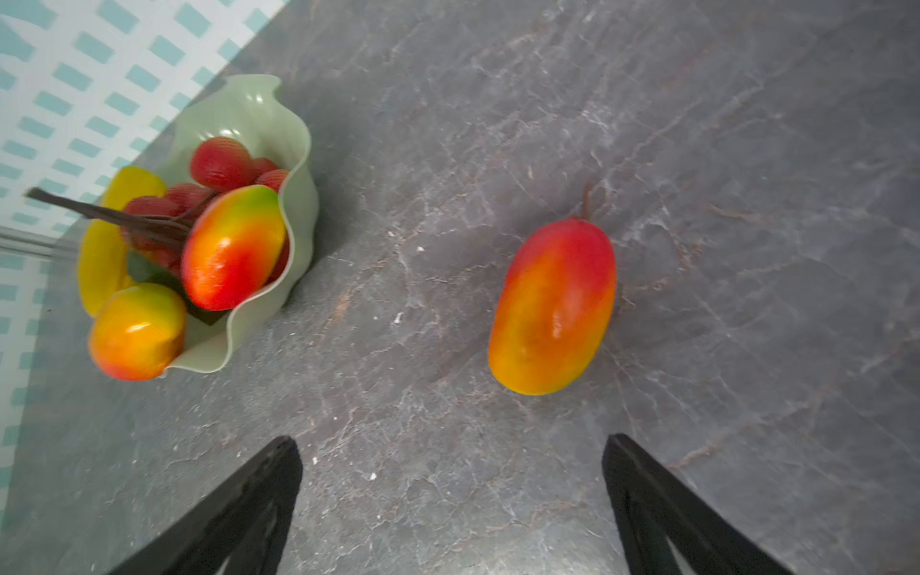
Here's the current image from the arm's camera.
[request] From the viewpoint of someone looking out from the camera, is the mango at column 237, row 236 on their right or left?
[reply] Left.
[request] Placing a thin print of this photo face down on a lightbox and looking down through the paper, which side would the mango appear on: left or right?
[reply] Right.
